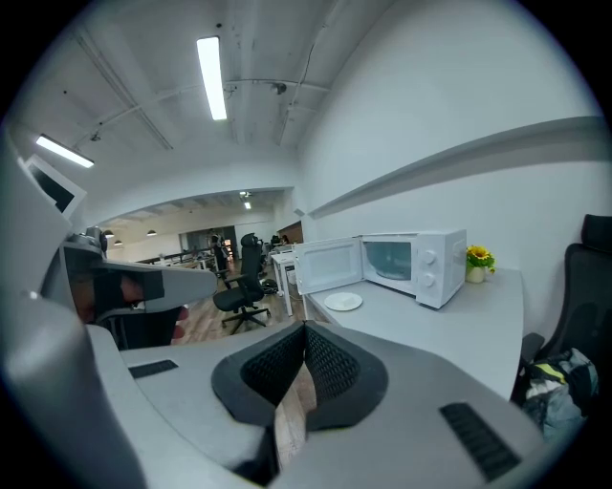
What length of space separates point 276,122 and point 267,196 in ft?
10.002

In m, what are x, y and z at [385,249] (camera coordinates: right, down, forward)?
(0.488, 0.020, 0.827)

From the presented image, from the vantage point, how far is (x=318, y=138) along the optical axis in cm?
201.2

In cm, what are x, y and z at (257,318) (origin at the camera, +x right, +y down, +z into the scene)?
(-66.7, 98.8, 181.5)

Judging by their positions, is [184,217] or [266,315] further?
[184,217]

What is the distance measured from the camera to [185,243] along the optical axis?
464.9 cm

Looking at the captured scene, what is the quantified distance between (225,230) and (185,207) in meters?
1.851

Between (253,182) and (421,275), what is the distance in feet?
10.235

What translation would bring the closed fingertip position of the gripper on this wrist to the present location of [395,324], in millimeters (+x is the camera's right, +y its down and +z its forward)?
(278, 184, 264)

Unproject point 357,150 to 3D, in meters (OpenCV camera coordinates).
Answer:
(0.541, -1.029, 1.337)

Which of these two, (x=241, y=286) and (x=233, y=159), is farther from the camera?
(x=233, y=159)

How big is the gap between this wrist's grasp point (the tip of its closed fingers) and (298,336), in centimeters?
1.7

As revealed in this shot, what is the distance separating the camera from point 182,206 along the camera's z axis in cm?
430.9

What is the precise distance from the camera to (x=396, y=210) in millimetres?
1226

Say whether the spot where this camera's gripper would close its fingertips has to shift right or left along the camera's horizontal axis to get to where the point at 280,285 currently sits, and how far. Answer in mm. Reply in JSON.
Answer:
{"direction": "left", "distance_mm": 470}

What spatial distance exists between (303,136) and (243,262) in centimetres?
267.5

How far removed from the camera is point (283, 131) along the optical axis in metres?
2.392

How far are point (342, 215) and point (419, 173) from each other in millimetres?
1219

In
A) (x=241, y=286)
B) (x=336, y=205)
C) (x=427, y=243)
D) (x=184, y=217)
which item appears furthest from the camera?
(x=184, y=217)

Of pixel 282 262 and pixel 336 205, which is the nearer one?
pixel 282 262

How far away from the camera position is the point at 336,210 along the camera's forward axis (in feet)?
7.296

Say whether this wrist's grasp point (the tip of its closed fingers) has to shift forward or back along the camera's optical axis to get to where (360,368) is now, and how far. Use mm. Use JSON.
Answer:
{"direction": "back", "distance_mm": 54}

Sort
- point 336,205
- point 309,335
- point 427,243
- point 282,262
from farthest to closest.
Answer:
1. point 336,205
2. point 282,262
3. point 427,243
4. point 309,335

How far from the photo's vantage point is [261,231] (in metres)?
5.462

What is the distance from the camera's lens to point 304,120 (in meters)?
2.174

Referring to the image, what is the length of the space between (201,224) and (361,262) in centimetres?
598.2

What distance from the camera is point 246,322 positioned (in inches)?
67.47
